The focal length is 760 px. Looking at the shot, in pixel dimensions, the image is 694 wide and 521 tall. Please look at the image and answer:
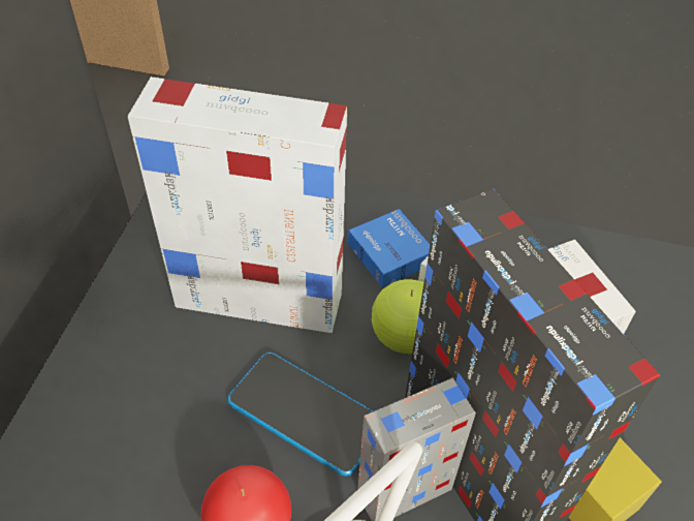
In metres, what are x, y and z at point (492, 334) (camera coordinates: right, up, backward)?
(0.111, -0.056, -0.575)

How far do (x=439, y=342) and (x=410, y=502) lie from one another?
179 millimetres

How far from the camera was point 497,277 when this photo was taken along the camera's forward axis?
546mm

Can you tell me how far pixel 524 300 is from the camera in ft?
1.750

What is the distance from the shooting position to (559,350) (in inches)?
19.94

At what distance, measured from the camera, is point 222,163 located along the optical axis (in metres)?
0.712

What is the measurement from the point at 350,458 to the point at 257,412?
112 millimetres

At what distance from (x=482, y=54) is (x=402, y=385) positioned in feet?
6.040

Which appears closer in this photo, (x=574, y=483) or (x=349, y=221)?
(x=574, y=483)

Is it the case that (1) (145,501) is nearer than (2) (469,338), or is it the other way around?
(2) (469,338)

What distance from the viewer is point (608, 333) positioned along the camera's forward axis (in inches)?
20.34

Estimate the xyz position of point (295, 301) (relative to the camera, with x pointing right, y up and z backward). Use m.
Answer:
(-0.057, -0.046, -0.855)

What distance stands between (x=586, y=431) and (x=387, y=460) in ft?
0.616

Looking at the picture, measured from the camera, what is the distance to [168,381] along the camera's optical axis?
84.5 cm

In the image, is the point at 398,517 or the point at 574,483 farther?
the point at 398,517

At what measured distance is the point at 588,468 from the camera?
1.926 feet

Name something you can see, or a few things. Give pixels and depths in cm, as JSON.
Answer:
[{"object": "box", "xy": [522, 364], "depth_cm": 54.8}, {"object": "block", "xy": [617, 488], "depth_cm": 70.2}]

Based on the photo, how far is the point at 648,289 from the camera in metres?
0.944
